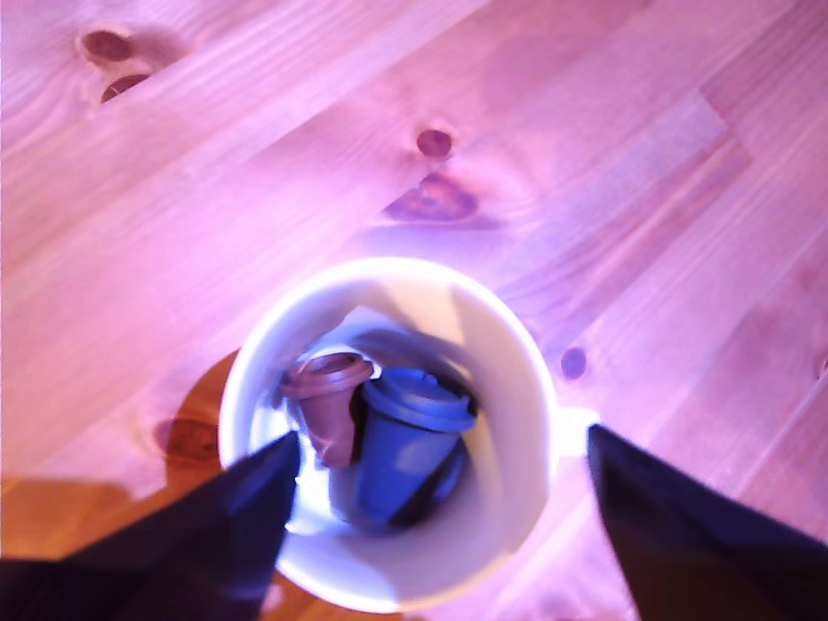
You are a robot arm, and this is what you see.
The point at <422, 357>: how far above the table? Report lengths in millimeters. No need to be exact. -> 32
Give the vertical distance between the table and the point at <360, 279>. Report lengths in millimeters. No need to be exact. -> 78
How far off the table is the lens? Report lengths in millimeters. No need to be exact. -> 217
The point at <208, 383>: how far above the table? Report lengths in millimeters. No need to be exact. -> 0
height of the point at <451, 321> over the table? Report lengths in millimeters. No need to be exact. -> 63
